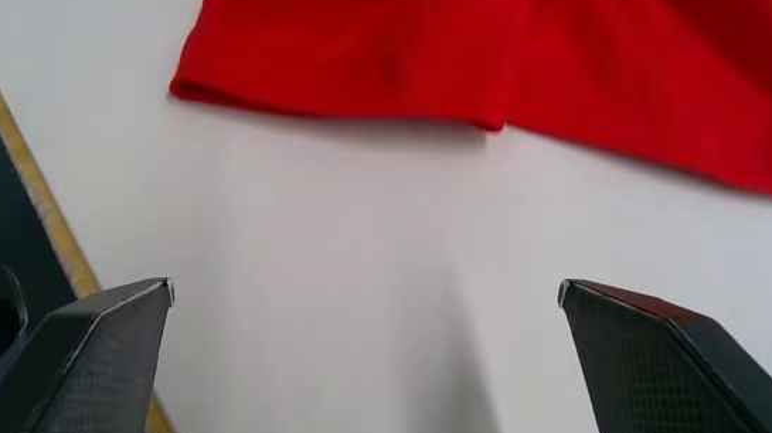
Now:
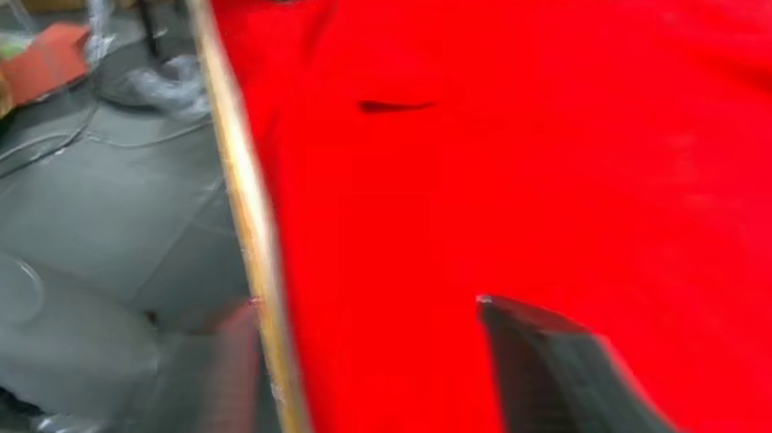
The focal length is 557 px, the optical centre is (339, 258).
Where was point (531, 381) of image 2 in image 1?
on the gripper
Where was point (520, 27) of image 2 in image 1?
out of view
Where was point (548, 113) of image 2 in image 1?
out of view
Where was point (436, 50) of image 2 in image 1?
out of view
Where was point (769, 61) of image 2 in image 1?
out of view
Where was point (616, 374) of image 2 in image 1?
on the gripper
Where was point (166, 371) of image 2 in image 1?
on the gripper
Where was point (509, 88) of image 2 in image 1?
out of view
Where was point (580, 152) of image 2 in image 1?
out of view
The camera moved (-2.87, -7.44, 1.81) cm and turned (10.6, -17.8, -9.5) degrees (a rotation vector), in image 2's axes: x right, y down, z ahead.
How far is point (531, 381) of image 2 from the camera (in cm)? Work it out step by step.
Match in image 1: it moves with the camera, so can't triangulate
Estimated depth ≈ 7.8 cm
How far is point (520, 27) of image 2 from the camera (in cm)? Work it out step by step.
Match in image 1: out of view, so can't triangulate
Estimated depth ≈ 30.5 cm
